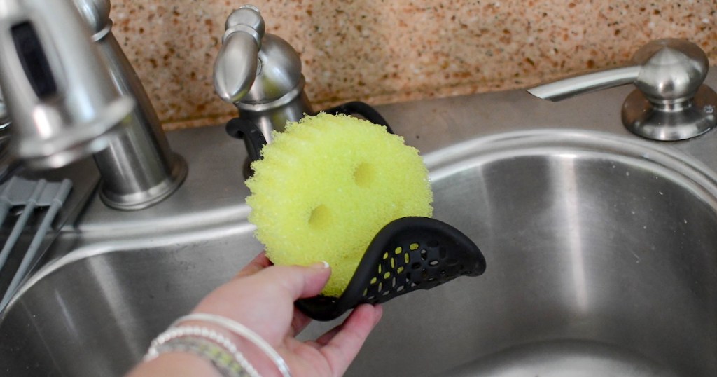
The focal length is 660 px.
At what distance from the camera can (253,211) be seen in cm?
43

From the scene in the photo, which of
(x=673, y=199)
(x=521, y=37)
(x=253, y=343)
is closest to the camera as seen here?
(x=253, y=343)

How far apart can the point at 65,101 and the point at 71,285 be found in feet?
1.05

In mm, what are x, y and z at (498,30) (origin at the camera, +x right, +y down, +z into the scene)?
(129, -146, 614)

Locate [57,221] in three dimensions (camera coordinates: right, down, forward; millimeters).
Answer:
(-269, 30, 591)

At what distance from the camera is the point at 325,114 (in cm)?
46

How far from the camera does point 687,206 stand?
1.65ft

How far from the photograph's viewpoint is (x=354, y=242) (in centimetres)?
44

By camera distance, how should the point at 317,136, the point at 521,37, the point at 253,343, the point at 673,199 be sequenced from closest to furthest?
1. the point at 253,343
2. the point at 317,136
3. the point at 673,199
4. the point at 521,37

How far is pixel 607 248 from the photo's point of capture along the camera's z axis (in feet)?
1.89

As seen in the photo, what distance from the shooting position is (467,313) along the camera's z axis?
1.98ft

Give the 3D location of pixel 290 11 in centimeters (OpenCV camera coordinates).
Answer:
(-6, -16, 61)

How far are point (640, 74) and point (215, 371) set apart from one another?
0.38 metres

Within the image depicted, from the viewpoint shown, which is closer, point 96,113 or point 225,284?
point 96,113

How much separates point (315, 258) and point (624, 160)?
0.90 ft

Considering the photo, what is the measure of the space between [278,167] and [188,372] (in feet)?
0.46

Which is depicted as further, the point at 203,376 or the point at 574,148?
the point at 574,148

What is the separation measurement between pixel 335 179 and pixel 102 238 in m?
0.26

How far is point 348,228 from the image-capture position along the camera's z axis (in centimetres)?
44

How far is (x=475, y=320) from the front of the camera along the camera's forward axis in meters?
0.61

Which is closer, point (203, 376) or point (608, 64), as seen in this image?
point (203, 376)

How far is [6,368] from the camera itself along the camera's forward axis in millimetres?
525

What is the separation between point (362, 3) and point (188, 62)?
0.18 m
